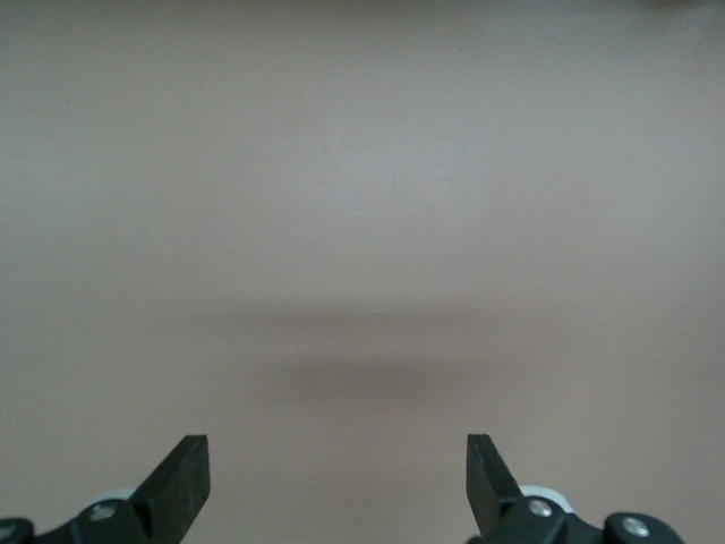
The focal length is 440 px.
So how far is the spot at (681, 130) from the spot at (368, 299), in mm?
approx. 427 mm
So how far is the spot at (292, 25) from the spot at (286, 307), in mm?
approx. 339 mm
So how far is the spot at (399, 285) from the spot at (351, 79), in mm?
approx. 253 mm
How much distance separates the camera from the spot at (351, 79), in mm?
approx. 522 mm
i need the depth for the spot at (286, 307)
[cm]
approx. 55.3 cm
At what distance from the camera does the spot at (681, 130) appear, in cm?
approx. 52.1 cm
